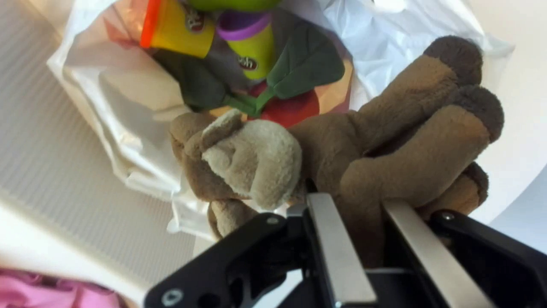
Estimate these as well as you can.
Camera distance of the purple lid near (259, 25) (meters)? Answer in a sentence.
The scene depth at the purple lid near (259, 25) is 0.271 metres.
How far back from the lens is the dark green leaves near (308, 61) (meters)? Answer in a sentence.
The distance between the camera and the dark green leaves near (308, 61) comes out to 0.293 metres.
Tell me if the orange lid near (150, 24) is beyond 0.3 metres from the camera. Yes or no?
No.
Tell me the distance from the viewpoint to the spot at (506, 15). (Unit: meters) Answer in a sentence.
The camera is separated from the spot at (506, 15) by 0.317 metres.
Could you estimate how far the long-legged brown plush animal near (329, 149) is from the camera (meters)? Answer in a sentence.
The picture puts the long-legged brown plush animal near (329, 149) at a depth of 0.149 metres.
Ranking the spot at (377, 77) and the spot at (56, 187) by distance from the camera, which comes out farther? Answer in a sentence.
As for the spot at (377, 77) and the spot at (56, 187), the farther away is the spot at (377, 77).
